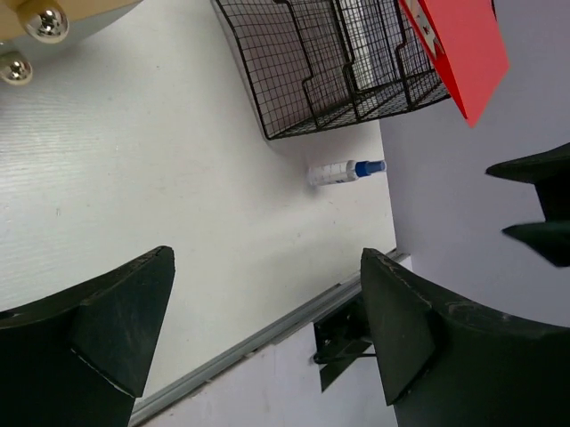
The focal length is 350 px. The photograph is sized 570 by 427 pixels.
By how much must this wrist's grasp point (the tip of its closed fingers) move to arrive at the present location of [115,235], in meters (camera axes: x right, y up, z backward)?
(-0.154, -0.001, -0.191)

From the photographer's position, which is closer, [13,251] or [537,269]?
[13,251]

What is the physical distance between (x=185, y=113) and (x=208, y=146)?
0.153ft

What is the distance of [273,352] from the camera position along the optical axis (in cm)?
48.6

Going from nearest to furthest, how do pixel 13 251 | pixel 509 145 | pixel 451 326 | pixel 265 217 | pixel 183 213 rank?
pixel 451 326
pixel 13 251
pixel 183 213
pixel 265 217
pixel 509 145

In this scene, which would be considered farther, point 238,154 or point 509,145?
point 509,145

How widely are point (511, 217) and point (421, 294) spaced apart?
0.74 metres

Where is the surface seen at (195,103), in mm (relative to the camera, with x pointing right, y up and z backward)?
(-99, 135, -415)

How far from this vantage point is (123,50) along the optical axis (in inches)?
13.90

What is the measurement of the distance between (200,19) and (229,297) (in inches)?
13.62

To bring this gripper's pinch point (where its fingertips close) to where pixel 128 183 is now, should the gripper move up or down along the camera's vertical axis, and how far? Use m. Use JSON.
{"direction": "up", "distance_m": 0.050}

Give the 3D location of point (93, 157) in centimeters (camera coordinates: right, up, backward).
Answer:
(-17.5, 5.6, -32.8)

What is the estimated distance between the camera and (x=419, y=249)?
82.1cm

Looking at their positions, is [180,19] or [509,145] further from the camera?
[509,145]

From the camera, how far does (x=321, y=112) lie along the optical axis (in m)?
0.60

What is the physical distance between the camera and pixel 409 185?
0.80 m

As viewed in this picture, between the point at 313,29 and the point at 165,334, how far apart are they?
0.53 m

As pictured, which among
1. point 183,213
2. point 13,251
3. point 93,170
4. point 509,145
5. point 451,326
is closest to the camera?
point 451,326

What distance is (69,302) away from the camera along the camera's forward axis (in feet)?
0.28

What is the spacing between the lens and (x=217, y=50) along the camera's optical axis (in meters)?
0.44

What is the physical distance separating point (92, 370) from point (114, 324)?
14 mm

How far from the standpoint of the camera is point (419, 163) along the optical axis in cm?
77.9

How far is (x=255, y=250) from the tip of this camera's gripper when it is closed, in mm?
329

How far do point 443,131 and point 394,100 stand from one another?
1.123 ft

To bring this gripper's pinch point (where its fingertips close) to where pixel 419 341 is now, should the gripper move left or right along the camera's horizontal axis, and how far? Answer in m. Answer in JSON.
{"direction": "right", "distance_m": 0.040}

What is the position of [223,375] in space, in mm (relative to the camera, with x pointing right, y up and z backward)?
(-67, -193, -421)

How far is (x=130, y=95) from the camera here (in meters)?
0.36
